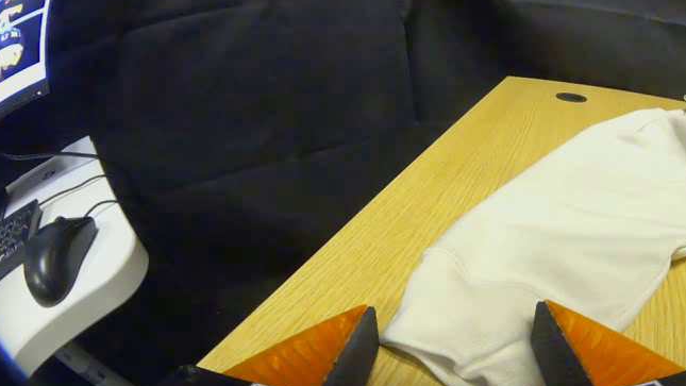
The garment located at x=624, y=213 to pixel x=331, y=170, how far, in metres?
0.59
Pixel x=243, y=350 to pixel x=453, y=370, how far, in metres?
0.10
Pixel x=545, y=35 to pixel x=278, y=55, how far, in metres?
0.52
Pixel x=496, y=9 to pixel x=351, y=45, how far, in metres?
0.30
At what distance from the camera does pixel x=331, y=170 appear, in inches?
28
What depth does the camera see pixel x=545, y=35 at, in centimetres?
50
